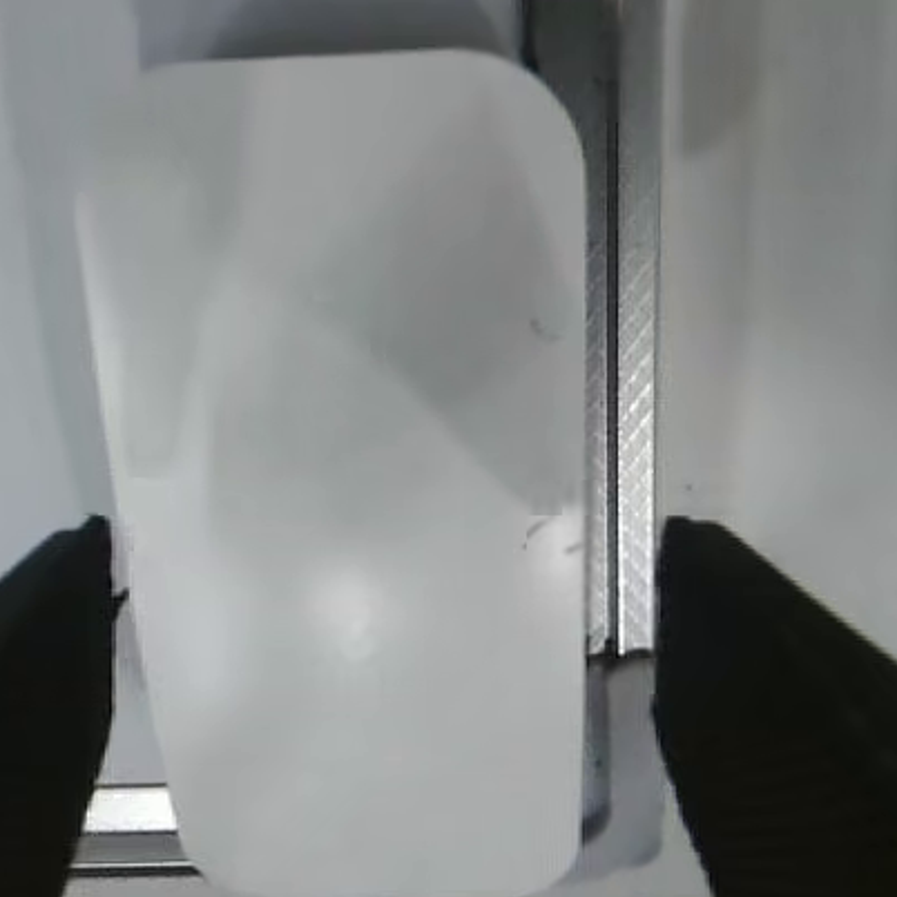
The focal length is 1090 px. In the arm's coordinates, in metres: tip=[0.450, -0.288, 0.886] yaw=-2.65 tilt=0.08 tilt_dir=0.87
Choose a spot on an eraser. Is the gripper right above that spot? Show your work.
Eraser: pixel (349, 478)
Going straight down, the gripper lands at: (386, 503)
Offset right in the image ≈ -0.005 m
Offset up in the image ≈ 0.004 m
Image right, in the arm's axes = (cos(yaw), sin(yaw)) = (cos(-2.65), sin(-2.65)) = (-0.882, -0.472)
Image up, in the arm's axes = (-sin(yaw), cos(yaw)) = (0.472, -0.882)
Move = offset right × image right + offset up × image up = -0.005 × (-0.882, -0.472) + 0.004 × (0.472, -0.882) = (0.006, -0.001) m
Target = tip + move = (0.450, -0.288) + (0.006, -0.001) = (0.456, -0.289) m
Length of the move = √(0.006² + (-0.001)²) = 0.006 m
Lined up (within 0.02 m)? 0.006 < 0.02, so yes
